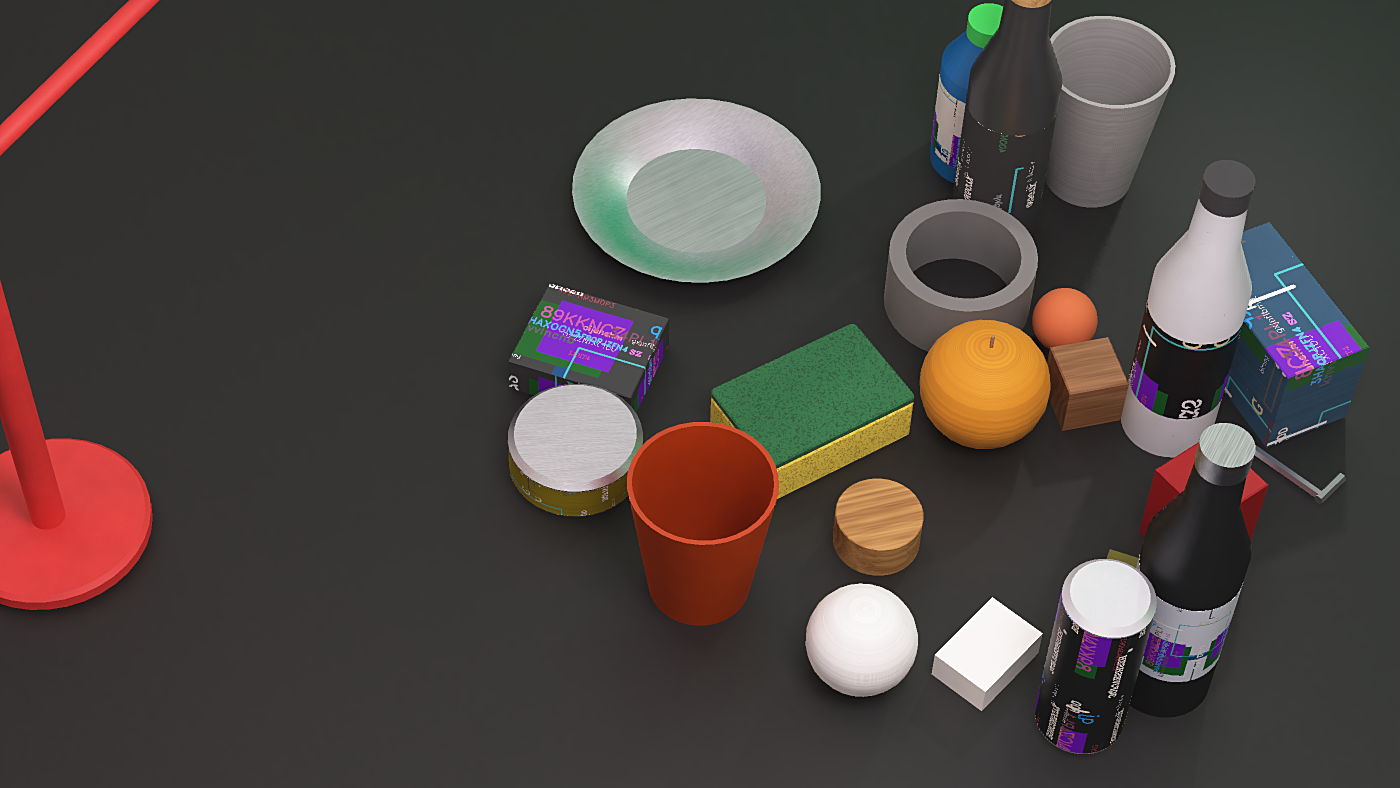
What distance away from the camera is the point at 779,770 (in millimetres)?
1580

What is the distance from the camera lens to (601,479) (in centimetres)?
166.5

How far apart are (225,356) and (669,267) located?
0.299 meters

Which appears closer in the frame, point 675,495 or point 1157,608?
point 1157,608

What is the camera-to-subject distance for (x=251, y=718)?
5.228 ft

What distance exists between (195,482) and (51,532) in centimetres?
9.6

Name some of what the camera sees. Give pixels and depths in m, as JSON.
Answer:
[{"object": "sponge", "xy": [818, 406], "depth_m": 1.696}, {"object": "bottle", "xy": [1192, 320], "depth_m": 1.622}]

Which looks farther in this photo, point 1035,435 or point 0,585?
point 1035,435

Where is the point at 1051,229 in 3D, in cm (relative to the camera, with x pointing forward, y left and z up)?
(184.7, -24.1, 11.3)

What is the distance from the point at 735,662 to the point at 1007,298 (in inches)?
12.21

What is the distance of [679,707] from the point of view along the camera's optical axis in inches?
63.18

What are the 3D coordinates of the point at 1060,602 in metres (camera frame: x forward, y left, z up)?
(1.509, -0.202, -0.117)

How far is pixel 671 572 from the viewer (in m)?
1.589

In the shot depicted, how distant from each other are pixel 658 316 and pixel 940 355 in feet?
0.625

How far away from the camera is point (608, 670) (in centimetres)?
162.0

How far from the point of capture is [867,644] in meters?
1.564

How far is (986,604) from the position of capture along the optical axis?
5.344 ft

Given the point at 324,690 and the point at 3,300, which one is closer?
the point at 3,300
